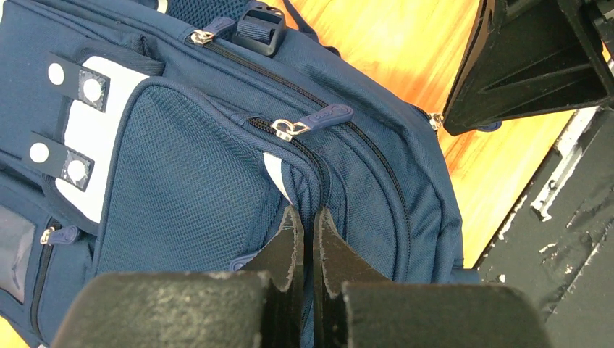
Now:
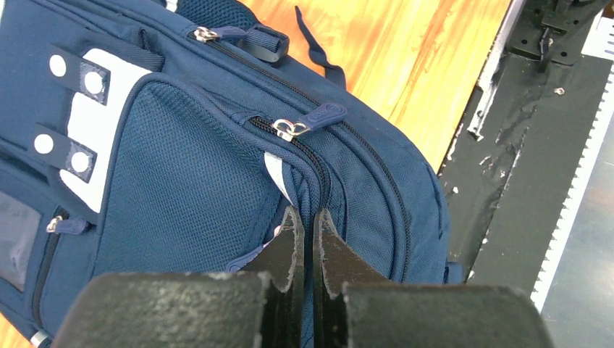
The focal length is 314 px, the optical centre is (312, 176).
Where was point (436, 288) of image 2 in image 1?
on the gripper
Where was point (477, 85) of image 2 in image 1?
[556, 146]
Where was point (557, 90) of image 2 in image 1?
out of view
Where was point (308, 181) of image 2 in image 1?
moved
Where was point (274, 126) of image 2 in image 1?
moved
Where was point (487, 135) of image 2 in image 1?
[557, 216]
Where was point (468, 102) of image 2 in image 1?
[540, 168]
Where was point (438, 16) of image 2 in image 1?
hidden
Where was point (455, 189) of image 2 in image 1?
[501, 276]
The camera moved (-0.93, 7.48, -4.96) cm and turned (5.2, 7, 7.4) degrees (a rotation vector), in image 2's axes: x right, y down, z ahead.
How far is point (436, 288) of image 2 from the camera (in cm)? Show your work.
Match in image 1: it moves with the camera, so can't triangulate
Estimated depth ≈ 3.4 cm
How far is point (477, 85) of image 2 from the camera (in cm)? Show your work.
Match in image 1: (556, 146)
Lens distortion: small
Without the rotation = (556, 146) rotated by (-5.2, -7, -7.4) degrees = (495, 150)
Parallax in y = 150 - 85 = 65 px
Pixels from centre = 150 - 176 = -26 px
Depth = (focal length × move down - pixels from centre × move ahead) / parallax = (314 × 7.48 - (-26) × (-4.96)) / 65 = (2348.72 - 128.96) / 65 = 2219.76 / 65 = 34.2 cm
